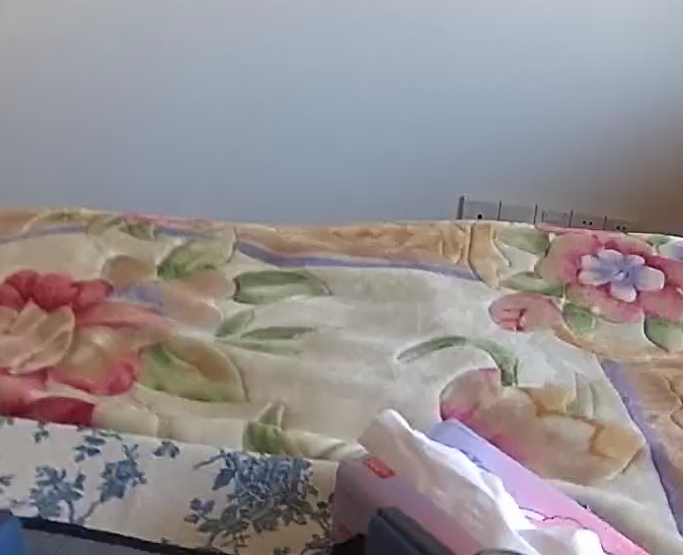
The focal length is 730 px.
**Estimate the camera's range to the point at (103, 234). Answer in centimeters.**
80.2 cm

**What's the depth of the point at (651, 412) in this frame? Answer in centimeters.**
56.2 cm

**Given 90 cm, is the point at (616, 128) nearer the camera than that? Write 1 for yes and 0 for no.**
0

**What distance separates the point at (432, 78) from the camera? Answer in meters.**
1.464 m

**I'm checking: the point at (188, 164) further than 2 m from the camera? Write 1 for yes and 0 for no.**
0

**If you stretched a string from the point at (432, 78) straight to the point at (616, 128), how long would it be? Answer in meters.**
0.410 m

